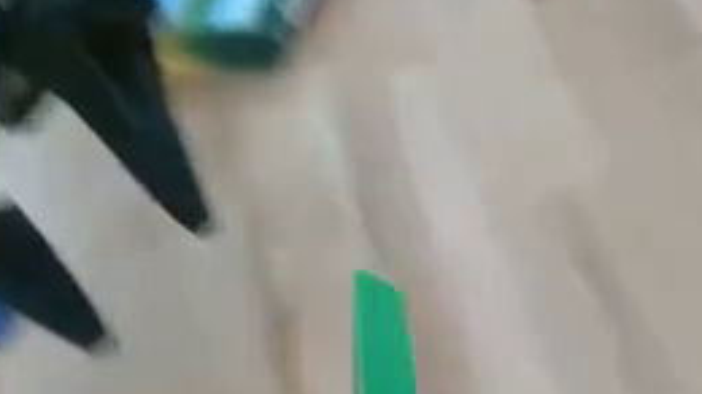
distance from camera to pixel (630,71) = 13.3 inches
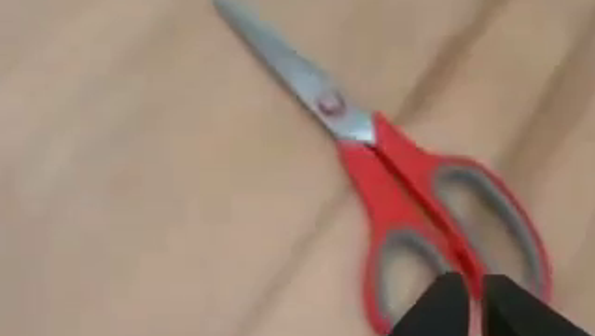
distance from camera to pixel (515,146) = 9.9 inches
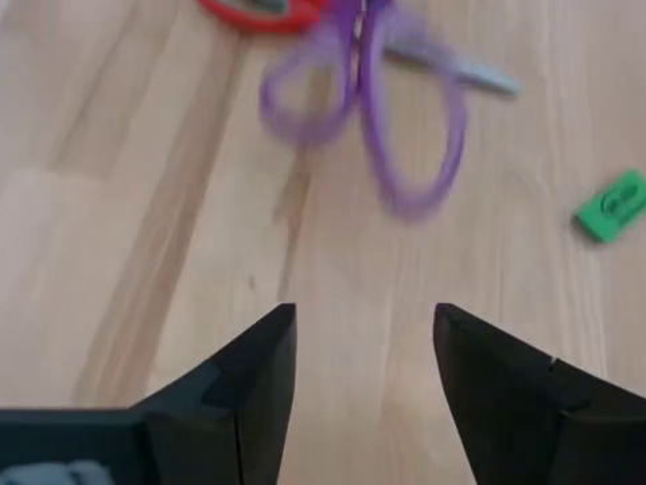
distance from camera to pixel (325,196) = 8.2 inches
